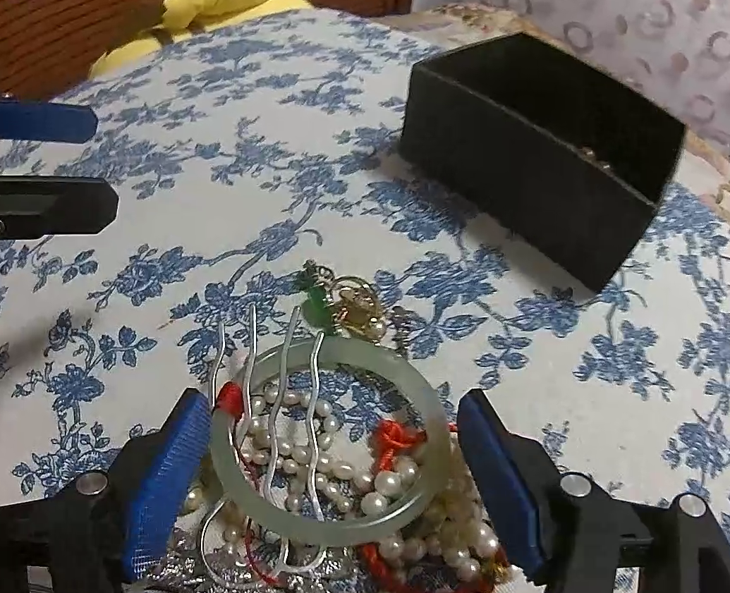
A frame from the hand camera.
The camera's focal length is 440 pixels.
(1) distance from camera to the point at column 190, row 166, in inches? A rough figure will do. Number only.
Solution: 8
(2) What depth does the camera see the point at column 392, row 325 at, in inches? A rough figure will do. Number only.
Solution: 7
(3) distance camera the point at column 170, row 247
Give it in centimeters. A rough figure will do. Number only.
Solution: 18
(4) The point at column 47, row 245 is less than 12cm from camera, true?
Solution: no
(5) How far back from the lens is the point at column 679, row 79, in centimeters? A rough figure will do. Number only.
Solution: 136
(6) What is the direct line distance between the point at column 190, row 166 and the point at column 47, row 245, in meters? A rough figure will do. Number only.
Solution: 0.09
